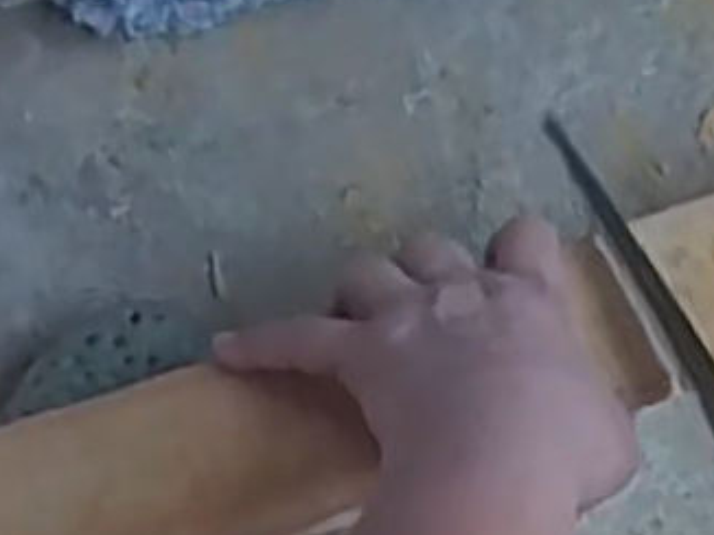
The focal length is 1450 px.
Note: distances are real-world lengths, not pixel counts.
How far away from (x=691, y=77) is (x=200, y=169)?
8.05 inches

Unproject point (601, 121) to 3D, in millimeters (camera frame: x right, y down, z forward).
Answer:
(99, -59, 587)

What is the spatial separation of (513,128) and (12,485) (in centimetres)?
24.5

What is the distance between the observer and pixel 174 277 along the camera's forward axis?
22.51 inches

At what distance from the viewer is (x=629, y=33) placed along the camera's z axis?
0.598 meters

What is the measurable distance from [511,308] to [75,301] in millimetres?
190

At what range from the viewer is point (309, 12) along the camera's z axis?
599 mm

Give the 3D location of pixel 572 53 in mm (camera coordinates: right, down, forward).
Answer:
(89, -88, 596)

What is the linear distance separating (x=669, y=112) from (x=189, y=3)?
0.650 feet

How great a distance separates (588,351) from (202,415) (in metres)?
0.131

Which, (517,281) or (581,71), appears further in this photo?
(581,71)

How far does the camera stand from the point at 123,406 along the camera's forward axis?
0.493 metres

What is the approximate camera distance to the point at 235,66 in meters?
0.596

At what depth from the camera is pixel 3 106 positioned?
59.1cm

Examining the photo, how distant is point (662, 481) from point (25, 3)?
31.4cm

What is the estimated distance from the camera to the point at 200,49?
59.7cm

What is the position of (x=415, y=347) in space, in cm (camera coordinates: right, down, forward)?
(1.8, 2.4, 44.3)

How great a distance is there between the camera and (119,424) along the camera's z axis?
48.9cm

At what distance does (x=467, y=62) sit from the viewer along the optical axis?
59.6cm
